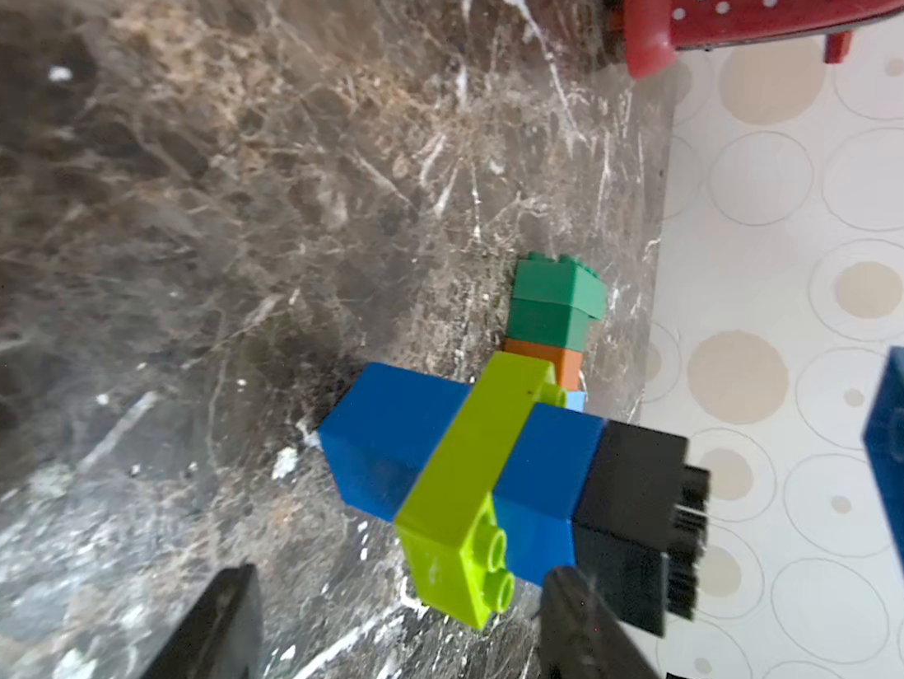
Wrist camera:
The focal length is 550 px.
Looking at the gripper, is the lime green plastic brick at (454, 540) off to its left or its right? To line up with the lime green plastic brick at (454, 540), the gripper must shift right.
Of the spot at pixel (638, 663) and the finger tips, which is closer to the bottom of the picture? The spot at pixel (638, 663) is closer to the bottom edge than the finger tips.
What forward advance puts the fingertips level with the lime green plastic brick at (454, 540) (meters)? The remaining forward travel before the fingers are even with the lime green plastic brick at (454, 540) is 0.027 meters.
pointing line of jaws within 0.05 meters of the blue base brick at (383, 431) yes
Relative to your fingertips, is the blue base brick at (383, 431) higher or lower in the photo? In the photo, the blue base brick at (383, 431) appears higher than the fingertips.
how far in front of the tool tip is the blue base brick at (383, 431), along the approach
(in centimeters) Projected onto the approach axis, the distance from the fingertips to the blue base brick at (383, 431) comes to 6.3 centimeters.
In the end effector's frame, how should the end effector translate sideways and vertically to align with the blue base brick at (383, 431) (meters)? To center the blue base brick at (383, 431) on the tool axis, the gripper moves 0.003 meters to the left and 0.021 meters down.
